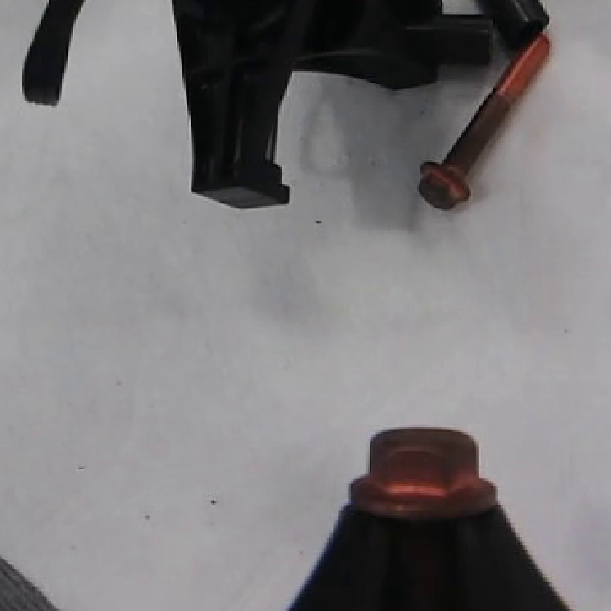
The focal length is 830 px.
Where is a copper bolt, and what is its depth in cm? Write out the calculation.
Location: (426, 470)
Edge pixels: (363, 474), (480, 474)
Span in the image = 480 - 363 = 117 px
Actual span: about 1.5 cm
Distance = focal length * actual span / span in the image = 830 * 1.5 / 117 = 10.6 cm
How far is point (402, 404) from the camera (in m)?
0.296
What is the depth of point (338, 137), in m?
0.314
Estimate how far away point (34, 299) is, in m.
0.310
